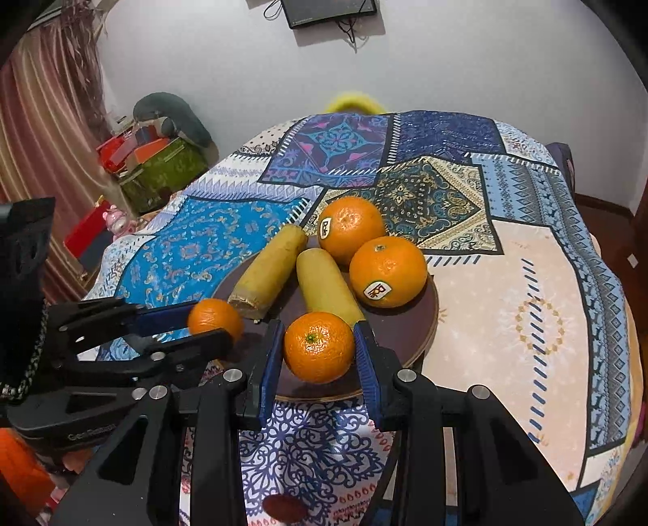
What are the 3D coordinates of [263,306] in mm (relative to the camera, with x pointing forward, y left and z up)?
(192, 41, -30)

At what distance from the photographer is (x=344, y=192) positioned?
35.2cm

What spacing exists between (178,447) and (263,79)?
4.601 feet

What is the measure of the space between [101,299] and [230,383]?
0.490ft

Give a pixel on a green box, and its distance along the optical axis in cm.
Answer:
(162,169), 114.2 cm

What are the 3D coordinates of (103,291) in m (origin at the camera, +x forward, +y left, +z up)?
(0.283, 0.330, -0.037)

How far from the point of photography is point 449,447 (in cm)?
11.3

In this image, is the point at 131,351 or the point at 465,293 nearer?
the point at 465,293

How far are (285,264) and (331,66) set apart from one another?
114.6cm

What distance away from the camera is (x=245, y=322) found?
20.6 centimetres

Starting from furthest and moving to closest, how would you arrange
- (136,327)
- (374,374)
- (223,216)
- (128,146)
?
(128,146) > (223,216) > (136,327) > (374,374)

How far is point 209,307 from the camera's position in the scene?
148mm

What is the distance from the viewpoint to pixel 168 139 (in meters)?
1.163

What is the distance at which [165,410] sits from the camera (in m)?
0.057

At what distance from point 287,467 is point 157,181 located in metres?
1.463

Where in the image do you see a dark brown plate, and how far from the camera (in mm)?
[423,323], 163 mm

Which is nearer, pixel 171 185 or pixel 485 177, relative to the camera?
pixel 485 177

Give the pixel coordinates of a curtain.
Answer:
(36, 121)

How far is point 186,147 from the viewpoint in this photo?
1269mm

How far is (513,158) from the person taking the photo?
0.899 feet
